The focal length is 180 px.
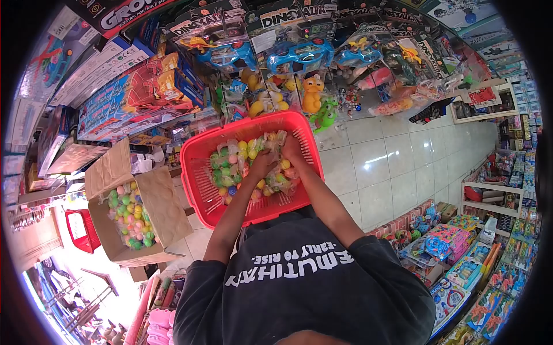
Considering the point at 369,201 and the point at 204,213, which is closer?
the point at 204,213

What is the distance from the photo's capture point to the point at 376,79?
89.0cm

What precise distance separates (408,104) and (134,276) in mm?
2383

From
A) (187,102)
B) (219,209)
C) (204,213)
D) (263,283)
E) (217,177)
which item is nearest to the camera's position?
(263,283)

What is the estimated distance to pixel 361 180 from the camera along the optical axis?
1.41 metres

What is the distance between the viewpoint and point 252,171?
569mm

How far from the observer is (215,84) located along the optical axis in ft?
2.13

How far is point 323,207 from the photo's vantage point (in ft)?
1.36

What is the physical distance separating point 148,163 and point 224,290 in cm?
136.6

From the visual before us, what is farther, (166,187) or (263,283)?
(166,187)

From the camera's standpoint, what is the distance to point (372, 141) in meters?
1.45

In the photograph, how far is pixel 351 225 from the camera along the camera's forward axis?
1.089 feet

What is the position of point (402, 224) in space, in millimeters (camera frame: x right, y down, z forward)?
(1276, 522, 1423)

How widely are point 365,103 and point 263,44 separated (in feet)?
4.42

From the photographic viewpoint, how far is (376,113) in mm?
1015

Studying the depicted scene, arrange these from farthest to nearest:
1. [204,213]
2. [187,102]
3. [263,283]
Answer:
[204,213] > [187,102] > [263,283]

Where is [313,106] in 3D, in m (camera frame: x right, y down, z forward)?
(0.161, -0.297, 0.745)

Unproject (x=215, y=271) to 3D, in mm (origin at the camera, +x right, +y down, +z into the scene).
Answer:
(-113, 180, 273)

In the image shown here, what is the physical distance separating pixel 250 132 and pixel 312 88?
1.250 ft

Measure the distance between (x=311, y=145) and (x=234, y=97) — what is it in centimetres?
36.6

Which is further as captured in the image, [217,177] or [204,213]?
[217,177]

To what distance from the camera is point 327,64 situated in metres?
0.37

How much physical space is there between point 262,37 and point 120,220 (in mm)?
963
